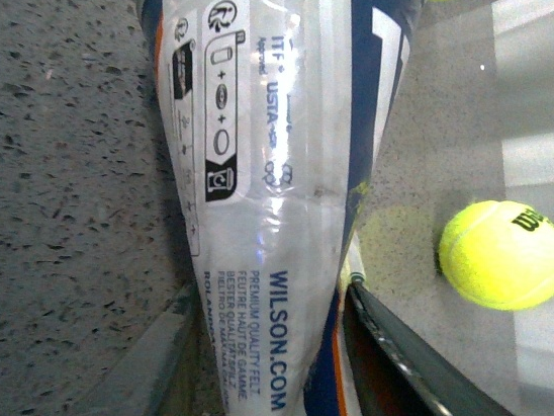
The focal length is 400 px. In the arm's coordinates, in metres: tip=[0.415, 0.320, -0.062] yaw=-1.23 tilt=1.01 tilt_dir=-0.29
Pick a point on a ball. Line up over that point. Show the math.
Ball: at (496, 246)
Where the gripper would land: (262, 293)
Offset right in the picture ≈ 0.186 m
Offset up in the picture ≈ 0.027 m
Picture right, in the arm's axes = (cos(yaw), sin(yaw)) = (cos(-1.23), sin(-1.23)) = (0.334, -0.942)
Picture up, in the arm's axes = (-sin(yaw), cos(yaw)) = (0.942, 0.334)
Move = offset right × picture right + offset up × picture up = 0.186 × (0.334, -0.942) + 0.027 × (0.942, 0.334) = (0.088, -0.166) m
Target = tip + move = (0.415, 0.320) + (0.088, -0.166) = (0.503, 0.154) m
Distance to move = √(0.088² + (-0.166)²) = 0.188 m
Lined up before moving (within 0.02 m)? 0.188 ≥ 0.02, so no
